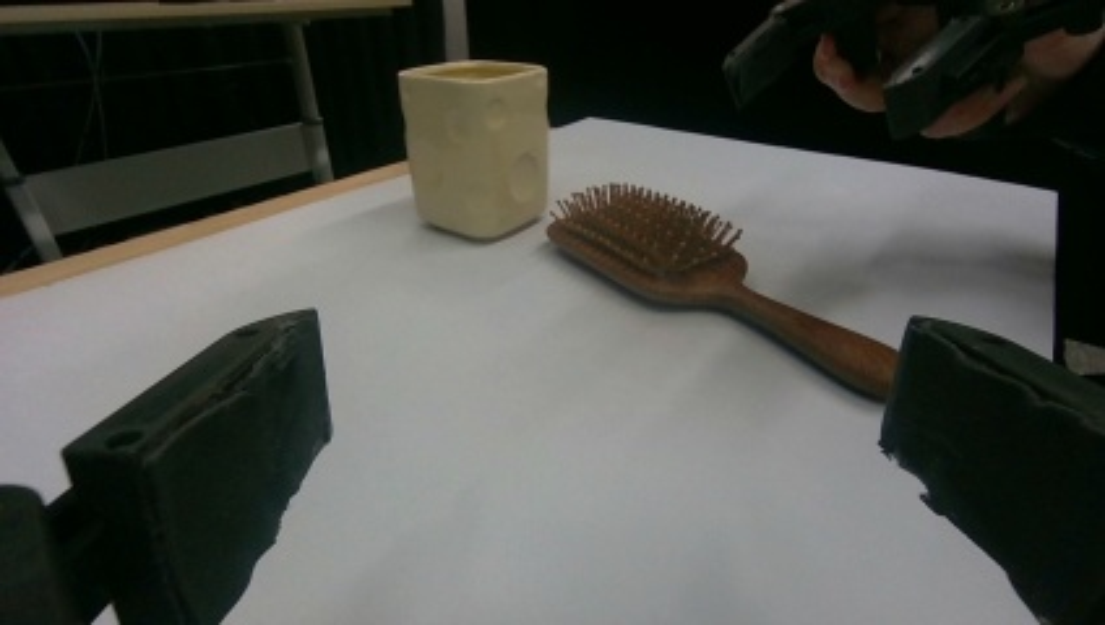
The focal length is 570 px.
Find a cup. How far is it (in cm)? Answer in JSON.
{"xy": [475, 147], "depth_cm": 36.6}
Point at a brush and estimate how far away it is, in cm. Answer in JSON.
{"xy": [652, 240], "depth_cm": 34.5}
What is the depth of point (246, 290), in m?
0.346
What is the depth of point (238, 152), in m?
1.649
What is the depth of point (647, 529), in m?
0.196
